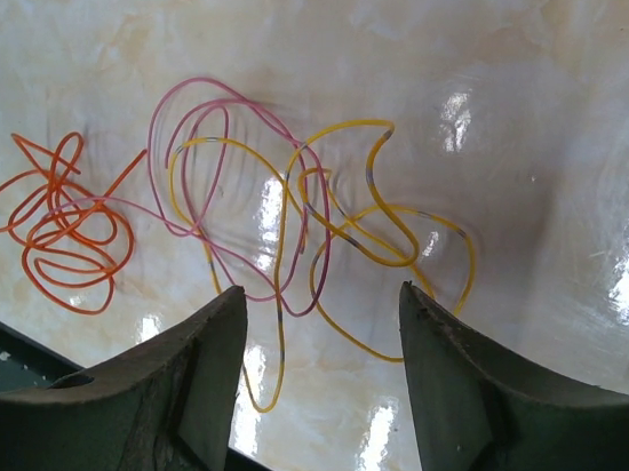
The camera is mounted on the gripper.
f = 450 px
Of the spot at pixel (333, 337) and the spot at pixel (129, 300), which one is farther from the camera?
spot at pixel (129, 300)
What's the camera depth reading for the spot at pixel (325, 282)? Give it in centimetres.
17.4
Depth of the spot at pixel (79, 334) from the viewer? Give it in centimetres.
25.3
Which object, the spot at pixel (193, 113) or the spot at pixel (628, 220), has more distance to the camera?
spot at pixel (193, 113)
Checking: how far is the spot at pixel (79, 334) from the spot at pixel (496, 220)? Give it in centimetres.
22.7
